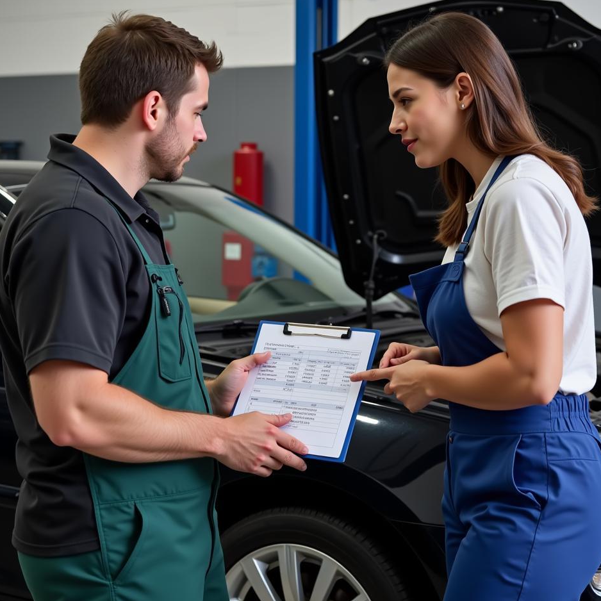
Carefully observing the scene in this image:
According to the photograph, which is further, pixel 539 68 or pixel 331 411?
pixel 539 68

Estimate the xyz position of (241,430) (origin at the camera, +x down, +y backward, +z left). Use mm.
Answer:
(219, -1488, 99)

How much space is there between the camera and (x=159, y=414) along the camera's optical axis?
1.39 metres

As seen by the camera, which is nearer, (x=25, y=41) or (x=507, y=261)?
(x=507, y=261)

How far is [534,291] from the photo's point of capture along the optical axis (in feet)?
4.44

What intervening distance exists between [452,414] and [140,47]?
838mm

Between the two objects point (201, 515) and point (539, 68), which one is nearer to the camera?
point (201, 515)

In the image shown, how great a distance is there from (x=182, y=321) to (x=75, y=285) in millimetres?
270

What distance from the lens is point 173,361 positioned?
1.47 meters

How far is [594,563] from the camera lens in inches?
59.0

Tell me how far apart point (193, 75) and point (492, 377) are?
0.70 meters

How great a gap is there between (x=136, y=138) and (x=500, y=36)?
1549 millimetres

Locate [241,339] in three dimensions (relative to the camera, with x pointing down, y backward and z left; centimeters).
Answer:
(12, -265, 18)

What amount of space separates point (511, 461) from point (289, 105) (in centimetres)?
649

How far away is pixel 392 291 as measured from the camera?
298 cm

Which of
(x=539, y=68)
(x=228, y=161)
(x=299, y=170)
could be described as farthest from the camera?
(x=228, y=161)

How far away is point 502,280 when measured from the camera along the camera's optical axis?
55.4 inches

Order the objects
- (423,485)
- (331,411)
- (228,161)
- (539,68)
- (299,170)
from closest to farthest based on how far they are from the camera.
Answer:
(331,411) → (423,485) → (539,68) → (299,170) → (228,161)

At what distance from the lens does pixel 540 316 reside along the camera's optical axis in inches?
53.7

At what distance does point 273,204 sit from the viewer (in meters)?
7.79

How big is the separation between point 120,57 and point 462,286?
68cm

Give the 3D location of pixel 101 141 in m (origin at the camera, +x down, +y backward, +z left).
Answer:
(-0.26, -1.46, 0.33)

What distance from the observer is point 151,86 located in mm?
1429
